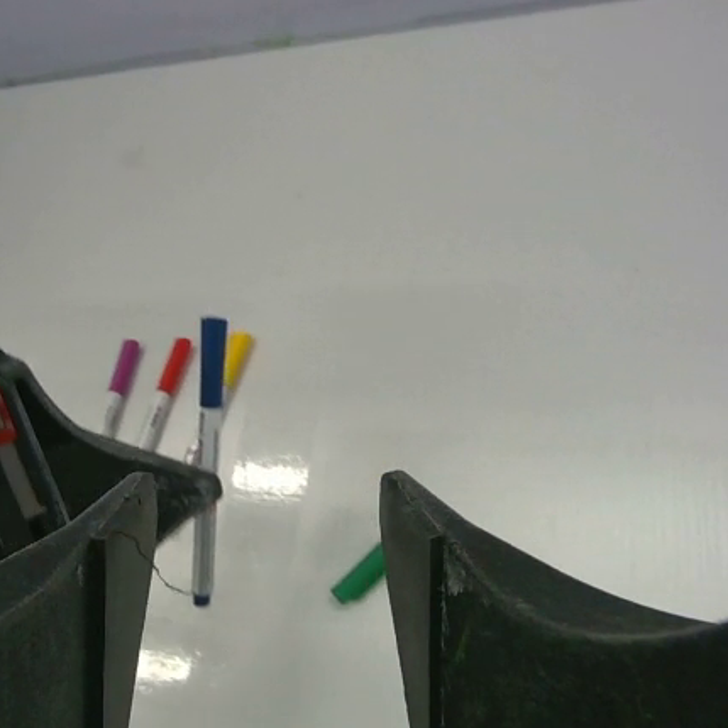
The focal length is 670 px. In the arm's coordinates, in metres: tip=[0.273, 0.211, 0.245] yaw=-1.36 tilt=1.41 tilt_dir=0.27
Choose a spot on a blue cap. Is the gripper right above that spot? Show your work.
Blue cap: pixel (210, 388)
Spot straight below the gripper: (407, 653)
Gap right in the picture ≈ -0.065 m
Gap up in the picture ≈ 0.103 m
Picture right, in the arm's axes = (cos(yaw), sin(yaw)) = (cos(-1.36), sin(-1.36)) = (0.209, -0.978)
Picture up, in the arm's axes = (-sin(yaw), cos(yaw)) = (0.978, 0.209)
Move = gap right × picture right + gap up × picture up = -0.065 × (0.209, -0.978) + 0.103 × (0.978, 0.209) = (0.087, 0.085) m
Target = tip + move = (0.273, 0.211) + (0.087, 0.085) = (0.360, 0.296) m
Distance to move = √(0.087² + 0.085²) = 0.122 m
Lined up (within 0.02 m)? 0.122 ≥ 0.02, so no
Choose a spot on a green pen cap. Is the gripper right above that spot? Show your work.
Green pen cap: pixel (368, 574)
Spot straight below the gripper: (407, 653)
Gap right in the picture ≈ -0.016 m
Gap up in the picture ≈ 0.040 m
Picture right, in the arm's axes = (cos(yaw), sin(yaw)) = (cos(-1.36), sin(-1.36)) = (0.209, -0.978)
Picture up, in the arm's axes = (-sin(yaw), cos(yaw)) = (0.978, 0.209)
Move = gap right × picture right + gap up × picture up = -0.016 × (0.209, -0.978) + 0.040 × (0.978, 0.209) = (0.036, 0.024) m
Target = tip + move = (0.273, 0.211) + (0.036, 0.024) = (0.309, 0.235) m
Distance to move = √(0.036² + 0.024²) = 0.043 m
Lined up (within 0.02 m)? 0.043 ≥ 0.02, so no
